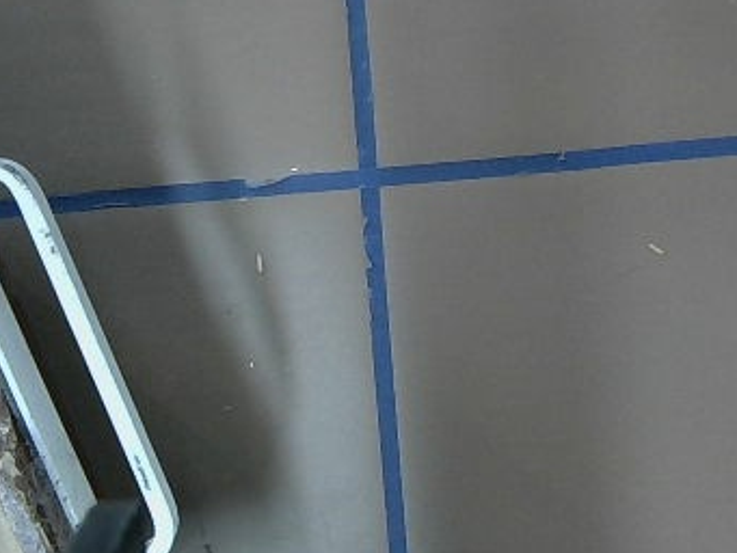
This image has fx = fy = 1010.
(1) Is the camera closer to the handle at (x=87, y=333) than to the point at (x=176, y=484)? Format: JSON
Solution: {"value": true}
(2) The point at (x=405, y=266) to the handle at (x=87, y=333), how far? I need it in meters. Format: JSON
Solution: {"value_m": 0.194}
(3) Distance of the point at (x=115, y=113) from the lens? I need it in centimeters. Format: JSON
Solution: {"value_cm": 50.8}
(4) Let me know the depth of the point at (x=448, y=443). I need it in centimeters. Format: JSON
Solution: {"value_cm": 53.0}
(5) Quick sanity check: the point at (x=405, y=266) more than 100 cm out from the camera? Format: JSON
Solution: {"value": false}
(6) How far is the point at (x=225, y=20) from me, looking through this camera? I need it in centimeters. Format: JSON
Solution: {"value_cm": 50.2}
